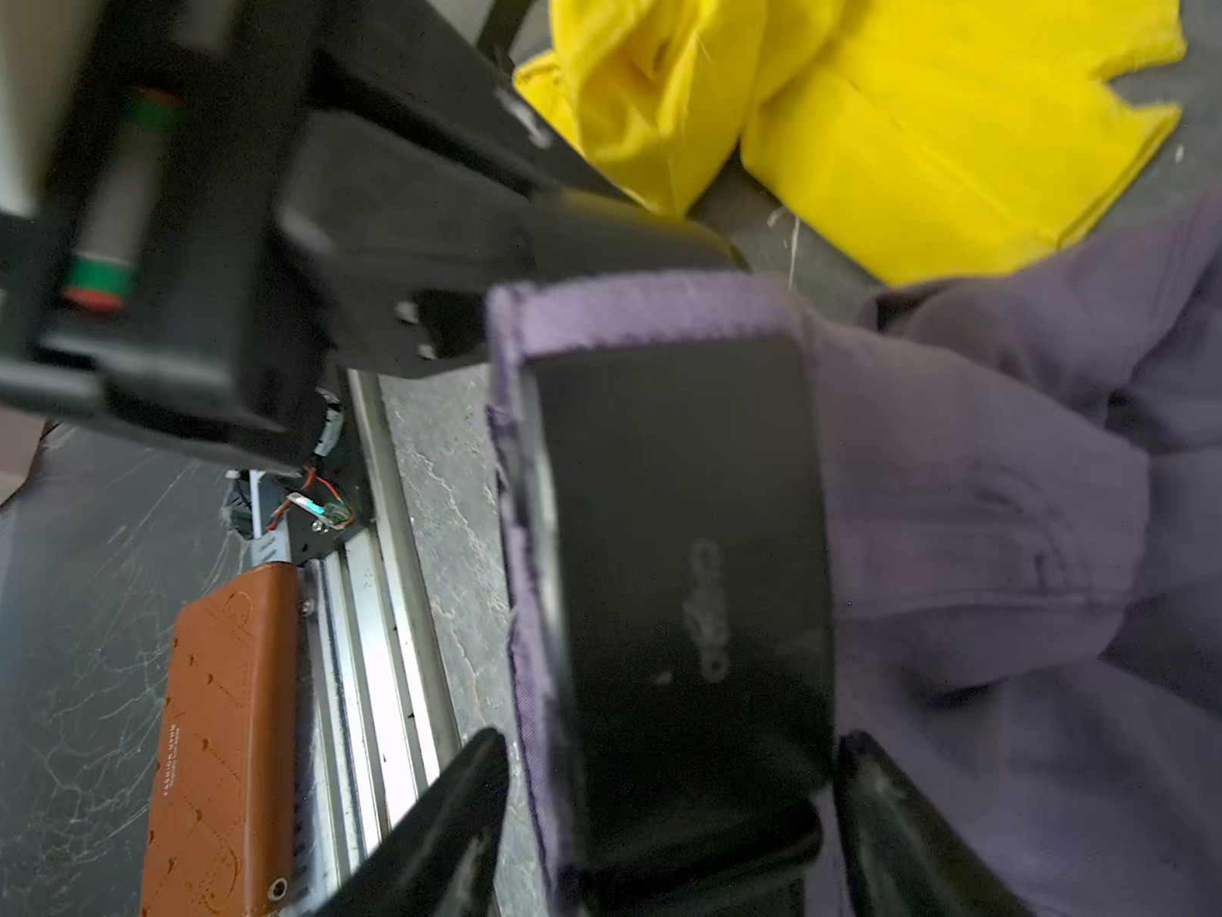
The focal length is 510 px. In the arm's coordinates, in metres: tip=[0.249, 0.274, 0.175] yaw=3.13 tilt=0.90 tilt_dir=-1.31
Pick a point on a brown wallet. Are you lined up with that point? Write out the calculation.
Brown wallet: pixel (219, 838)
Going straight down, the gripper lands at: (796, 714)
Gap right in the picture ≈ -0.327 m
Gap up in the picture ≈ -0.067 m
Picture right, in the arm's axes = (cos(yaw), sin(yaw)) = (cos(3.13), sin(3.13)) = (-1.000, 0.012)
Picture up, in the arm's axes = (-sin(yaw), cos(yaw)) = (-0.012, -1.000)
Move = gap right × picture right + gap up × picture up = -0.327 × (-1.000, 0.012) + (-0.067) × (-0.012, -1.000) = (0.328, 0.063) m
New position = tip + move = (0.249, 0.274) + (0.328, 0.063) = (0.577, 0.337) m
Distance to move = √(0.328² + 0.063²) = 0.334 m
Lined up (within 0.02 m)? 0.334 ≥ 0.02, so no
